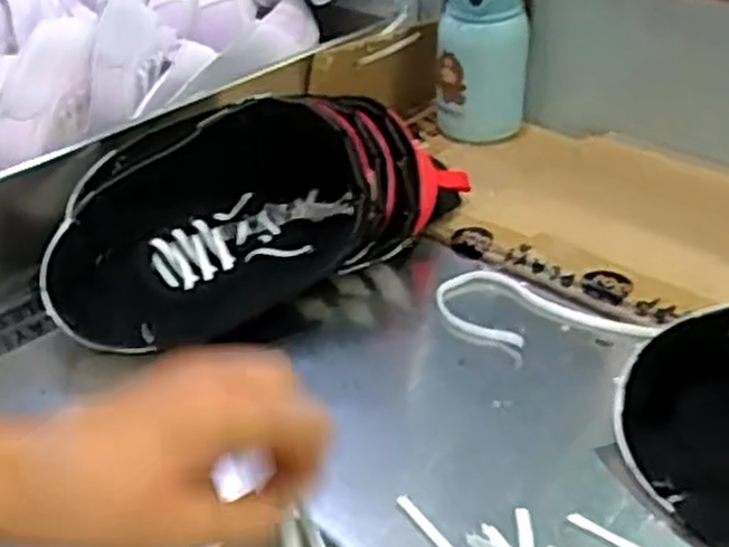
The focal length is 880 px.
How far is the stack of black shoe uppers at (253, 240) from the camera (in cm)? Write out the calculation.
Opposite edges: (42, 304), (411, 130)
True span ≈ 31.4 cm
Span in pixels = √((411 - 42)² + (304 - 130)²) = 408 px
Distance from the camera = focal length · true span / span in pixels = 880 · 31.4 / 408 = 67.7 cm
